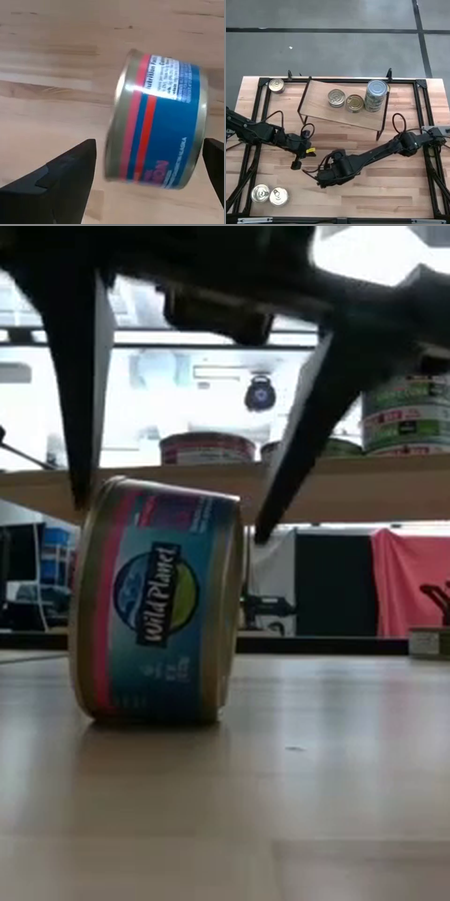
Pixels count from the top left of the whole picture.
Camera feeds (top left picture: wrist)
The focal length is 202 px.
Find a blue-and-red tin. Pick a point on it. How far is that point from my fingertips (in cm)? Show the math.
Where the fingertips would meet: at (152, 146), depth ≈ 10.9 cm
Blue-and-red tin: at (155, 118), depth ≈ 9.1 cm
Ahead = object depth - fingertip depth = 9.1 - 10.9 = -1.8 cm
Right of the fingertips ≈ 0.0 cm
Down from the fingertips ≈ -1.6 cm
Distance = √(ahead² + right² + down²) = √((-1.8)² + 0.0² + (-1.6)²) = 2.4 cm
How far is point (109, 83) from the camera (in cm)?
17.7
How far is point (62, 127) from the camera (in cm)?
19.1
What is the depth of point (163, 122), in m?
0.091
